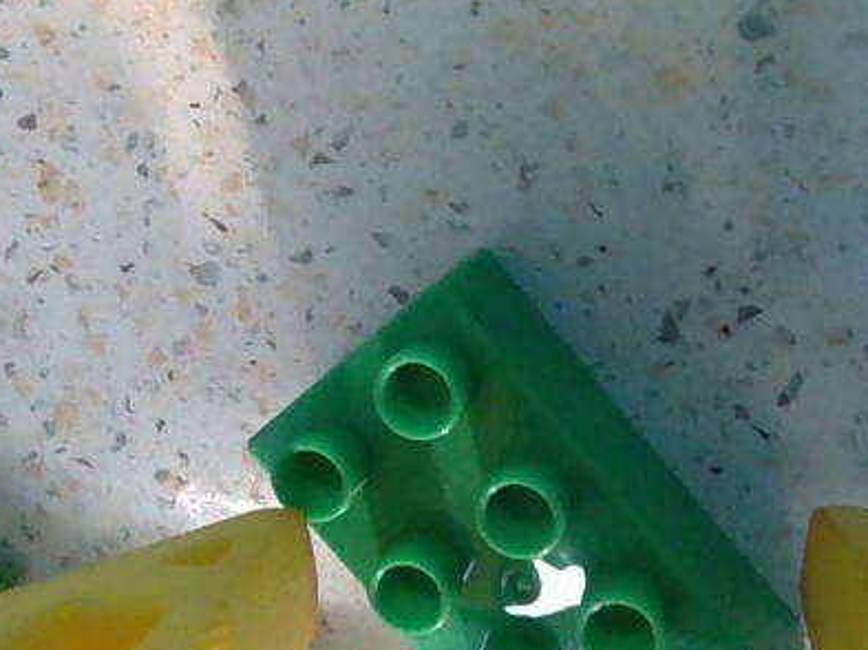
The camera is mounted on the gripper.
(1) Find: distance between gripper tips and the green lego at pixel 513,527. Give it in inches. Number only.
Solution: 0.3
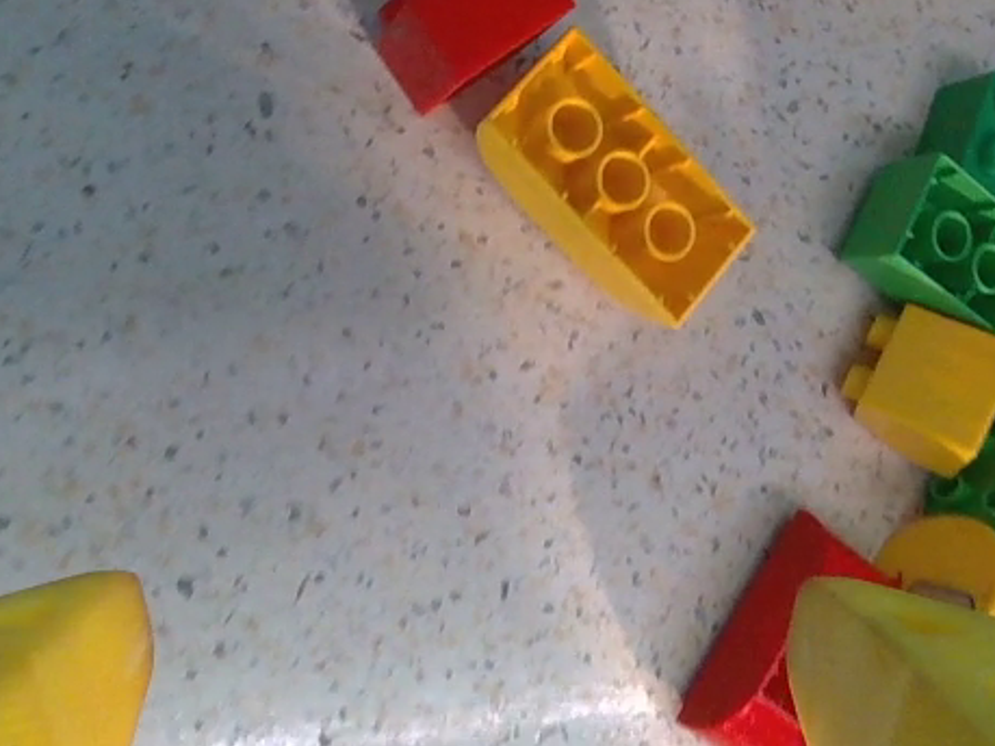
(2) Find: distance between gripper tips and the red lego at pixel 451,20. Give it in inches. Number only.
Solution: 4.6
